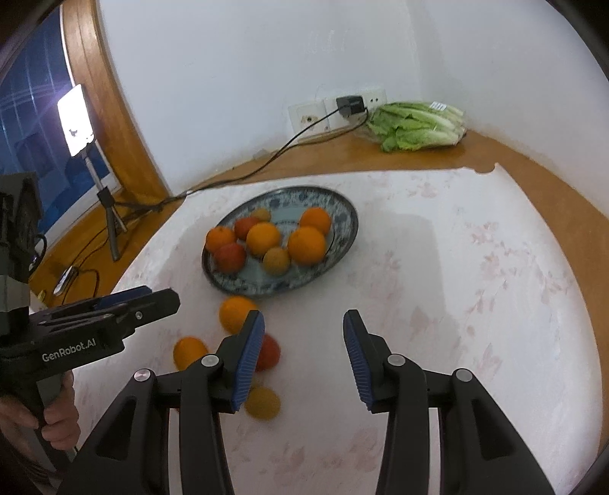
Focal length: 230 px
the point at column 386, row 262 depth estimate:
20.7 centimeters
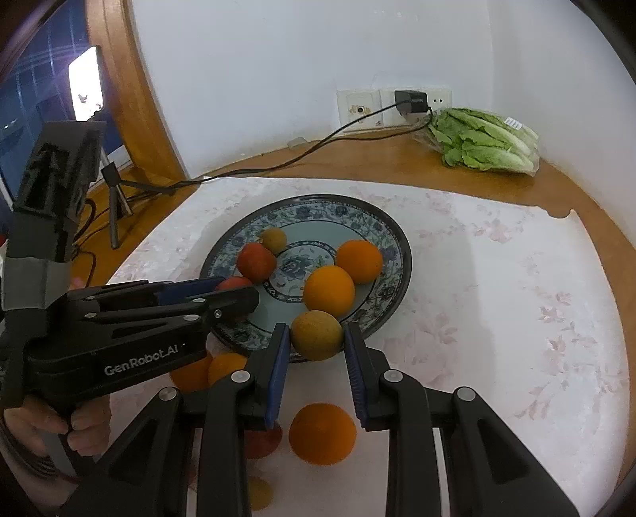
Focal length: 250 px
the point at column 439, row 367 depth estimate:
13.4 centimeters
